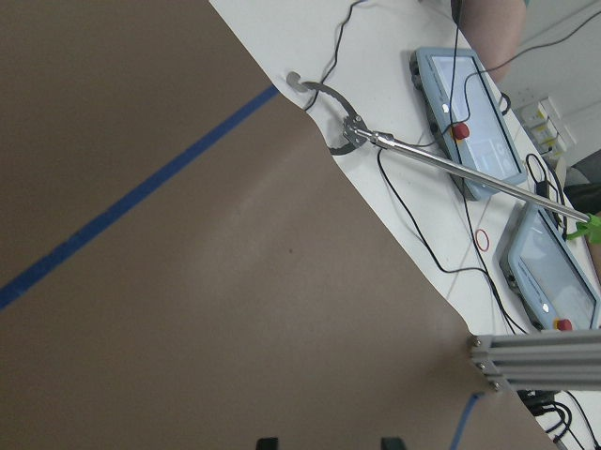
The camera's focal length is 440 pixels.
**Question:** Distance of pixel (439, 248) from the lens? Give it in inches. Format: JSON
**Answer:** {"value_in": 27.5}

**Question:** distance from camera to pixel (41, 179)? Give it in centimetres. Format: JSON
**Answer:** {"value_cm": 28.2}

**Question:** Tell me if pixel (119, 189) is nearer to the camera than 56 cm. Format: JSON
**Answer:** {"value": true}

